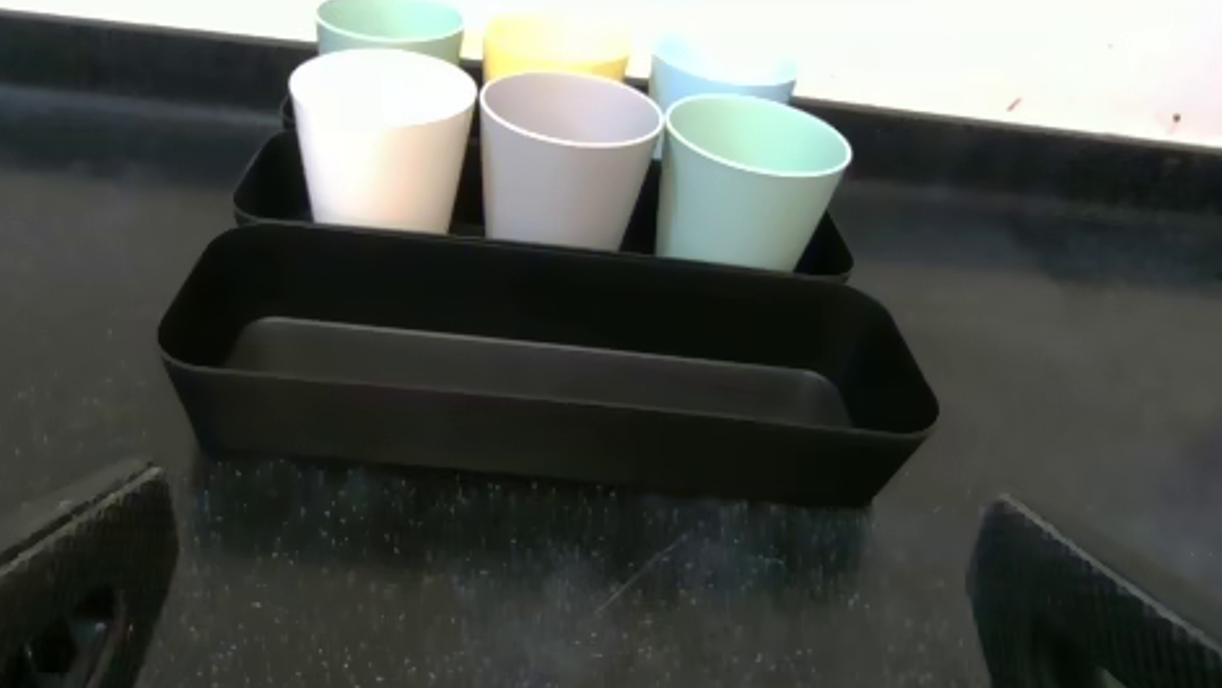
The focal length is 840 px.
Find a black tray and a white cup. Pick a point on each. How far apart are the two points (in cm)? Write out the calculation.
Black tray: at (372, 346), depth ≈ 33.7 cm
White cup: at (382, 99), depth ≈ 36.8 cm
Gap across the image ≈ 10.5 cm
Depth gap = 36.8 − 33.7 = 3.1 cm
Total distance = √(gap across the image² + depth gap²) = √(10.5² + 3.1²) = 10.9 cm
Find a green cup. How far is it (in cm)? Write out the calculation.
Position in the image: (751, 203)
Opposite edges: (663, 170), (830, 192)
Span in the image = √((830 − 663)² + (192 − 170)²) = 168 px
True span ≈ 6.6 cm
Distance from the camera = focal length × true span / span in the image = 840 × 6.6 / 168 = 33.0 cm
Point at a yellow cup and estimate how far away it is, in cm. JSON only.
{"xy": [566, 37], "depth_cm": 43.2}
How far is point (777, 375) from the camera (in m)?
0.349
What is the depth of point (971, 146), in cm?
49.9
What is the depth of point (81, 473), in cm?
27.5
